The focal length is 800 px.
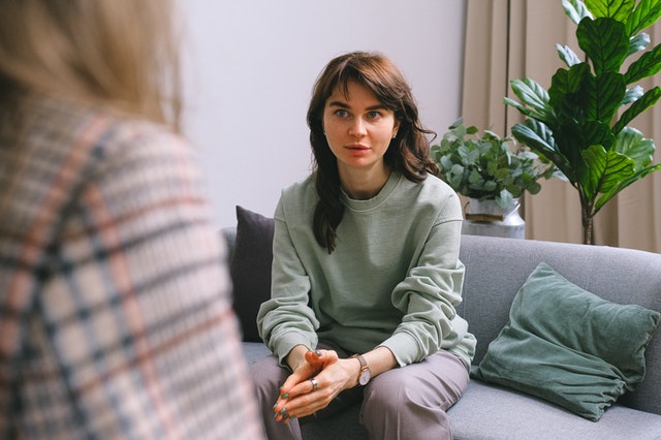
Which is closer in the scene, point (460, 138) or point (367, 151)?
point (367, 151)

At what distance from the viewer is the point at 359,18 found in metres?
3.74

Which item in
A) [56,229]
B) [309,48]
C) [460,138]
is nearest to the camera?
[56,229]

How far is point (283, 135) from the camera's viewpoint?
3408 millimetres

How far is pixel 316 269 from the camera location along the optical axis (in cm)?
205

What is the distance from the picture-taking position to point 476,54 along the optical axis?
410 cm

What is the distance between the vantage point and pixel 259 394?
1831 millimetres

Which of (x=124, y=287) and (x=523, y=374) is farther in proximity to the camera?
(x=523, y=374)

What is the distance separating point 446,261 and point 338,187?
363mm

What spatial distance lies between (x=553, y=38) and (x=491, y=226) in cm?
153

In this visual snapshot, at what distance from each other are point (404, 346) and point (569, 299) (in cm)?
50

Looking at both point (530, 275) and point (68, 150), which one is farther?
point (530, 275)

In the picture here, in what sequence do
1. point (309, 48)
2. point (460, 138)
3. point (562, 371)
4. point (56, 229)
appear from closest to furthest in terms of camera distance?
point (56, 229) → point (562, 371) → point (460, 138) → point (309, 48)

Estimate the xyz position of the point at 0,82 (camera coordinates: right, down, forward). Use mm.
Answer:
(-178, -75, 432)

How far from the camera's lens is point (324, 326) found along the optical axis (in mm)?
2072

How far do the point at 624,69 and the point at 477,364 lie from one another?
1.78m

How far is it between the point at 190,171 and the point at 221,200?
107 inches

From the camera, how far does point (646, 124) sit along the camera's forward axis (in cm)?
339

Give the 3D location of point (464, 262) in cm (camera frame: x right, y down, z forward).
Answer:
(39, 12, 232)

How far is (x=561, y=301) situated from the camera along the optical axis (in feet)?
6.67

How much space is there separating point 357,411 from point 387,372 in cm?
20

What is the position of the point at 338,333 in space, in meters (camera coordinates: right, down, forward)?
(0.02, 0.29, 2.02)

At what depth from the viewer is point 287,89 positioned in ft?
11.2
